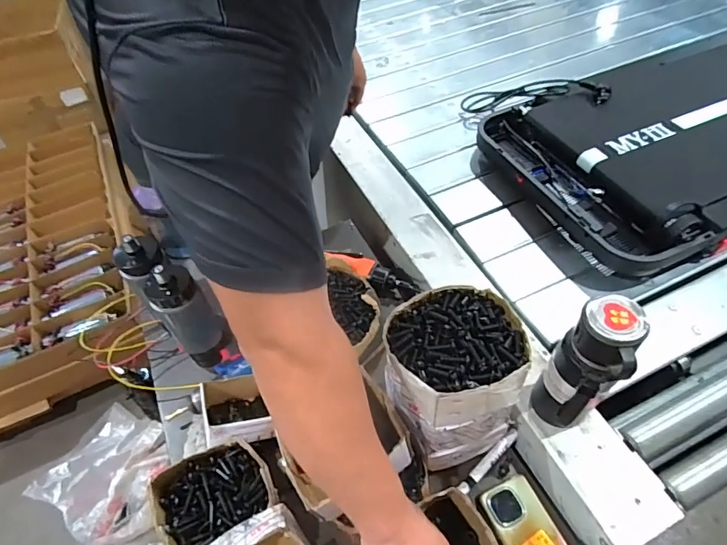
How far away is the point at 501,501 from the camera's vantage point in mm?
639

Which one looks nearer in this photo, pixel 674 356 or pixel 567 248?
pixel 674 356

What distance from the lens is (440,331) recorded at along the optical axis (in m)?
0.537

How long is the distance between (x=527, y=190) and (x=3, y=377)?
147.0 centimetres

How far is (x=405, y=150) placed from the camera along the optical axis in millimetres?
1101

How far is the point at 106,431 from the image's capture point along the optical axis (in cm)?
127.9

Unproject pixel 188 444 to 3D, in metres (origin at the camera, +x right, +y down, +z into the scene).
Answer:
(-0.270, 0.266, 0.693)

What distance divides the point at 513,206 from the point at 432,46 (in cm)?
72.4

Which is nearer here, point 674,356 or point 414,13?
point 674,356

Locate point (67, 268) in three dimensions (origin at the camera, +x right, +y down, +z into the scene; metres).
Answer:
(-0.953, -0.013, 1.446)

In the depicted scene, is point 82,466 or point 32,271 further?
point 32,271

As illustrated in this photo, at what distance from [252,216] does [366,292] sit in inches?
18.25

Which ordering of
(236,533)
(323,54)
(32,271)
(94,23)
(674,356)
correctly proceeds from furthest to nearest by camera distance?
(32,271), (674,356), (236,533), (323,54), (94,23)

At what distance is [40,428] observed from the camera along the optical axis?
1.439m

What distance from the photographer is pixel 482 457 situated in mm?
674

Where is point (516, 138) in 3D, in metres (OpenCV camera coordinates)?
(0.334, -0.292, 0.983)

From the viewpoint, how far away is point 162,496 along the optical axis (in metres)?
0.616

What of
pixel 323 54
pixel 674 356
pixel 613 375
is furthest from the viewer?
pixel 674 356

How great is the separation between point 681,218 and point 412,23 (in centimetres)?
104.6

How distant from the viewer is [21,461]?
4.595 feet

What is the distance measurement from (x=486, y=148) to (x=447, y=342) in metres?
0.596

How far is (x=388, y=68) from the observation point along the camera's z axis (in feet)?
4.226

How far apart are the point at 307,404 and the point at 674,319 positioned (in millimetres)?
644
